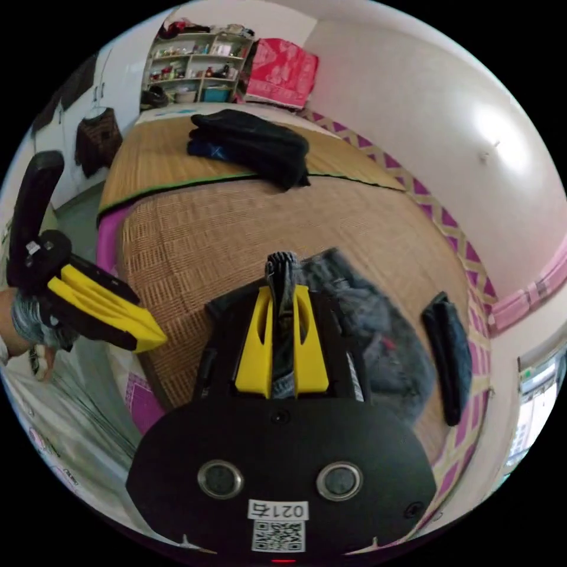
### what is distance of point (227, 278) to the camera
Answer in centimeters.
26.3 centimeters.

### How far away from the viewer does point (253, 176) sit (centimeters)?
43.2 centimeters.

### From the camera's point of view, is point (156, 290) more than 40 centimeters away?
No.

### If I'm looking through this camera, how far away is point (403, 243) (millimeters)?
590 millimeters.

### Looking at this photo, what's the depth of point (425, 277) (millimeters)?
541 millimeters.

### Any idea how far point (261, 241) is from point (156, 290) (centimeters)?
20.7 centimeters.

